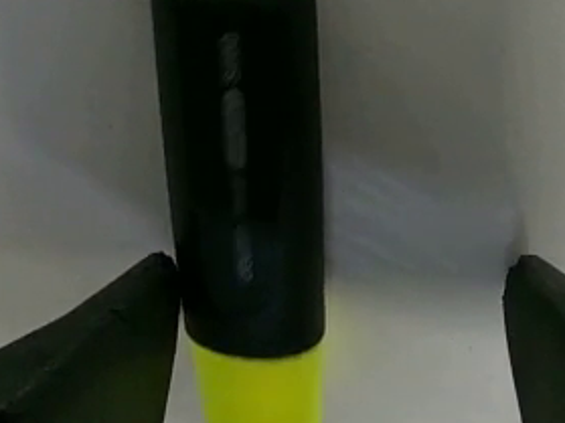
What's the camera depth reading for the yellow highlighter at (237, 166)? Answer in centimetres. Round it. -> Looks like 12 cm.
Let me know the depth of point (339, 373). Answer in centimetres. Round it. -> The camera is 18 cm from point (339, 373).
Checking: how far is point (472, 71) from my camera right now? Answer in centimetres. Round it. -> Its depth is about 12 cm.
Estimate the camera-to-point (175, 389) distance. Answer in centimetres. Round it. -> It's roughly 19 cm from the lens.
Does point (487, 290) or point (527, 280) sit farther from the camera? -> The farther one is point (487, 290).
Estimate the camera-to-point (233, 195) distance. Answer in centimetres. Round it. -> Close to 13 cm.
